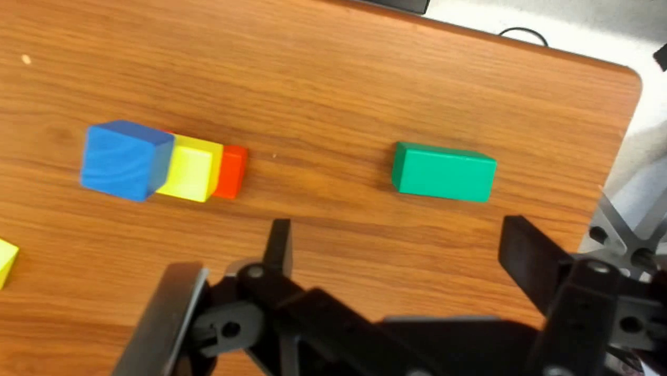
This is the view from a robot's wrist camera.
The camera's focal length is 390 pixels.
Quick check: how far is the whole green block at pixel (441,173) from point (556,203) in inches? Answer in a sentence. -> The straight-line distance between the whole green block at pixel (441,173) and point (556,203) is 4.2 in.
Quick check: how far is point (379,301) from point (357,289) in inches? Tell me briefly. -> The straight-line distance between point (379,301) and point (357,289) is 0.9 in.
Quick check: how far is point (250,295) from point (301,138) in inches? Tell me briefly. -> The straight-line distance between point (250,295) and point (301,138) is 7.2 in.
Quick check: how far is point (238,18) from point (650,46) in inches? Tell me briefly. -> The straight-line distance between point (238,18) and point (650,46) is 51.5 in.
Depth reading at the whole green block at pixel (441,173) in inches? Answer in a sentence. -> The depth at the whole green block at pixel (441,173) is 10.2 in.
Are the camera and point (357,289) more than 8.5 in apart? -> Yes
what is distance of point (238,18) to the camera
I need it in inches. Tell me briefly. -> The z-distance from the camera to point (238,18) is 10.0 in.
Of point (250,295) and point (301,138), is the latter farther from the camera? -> Yes
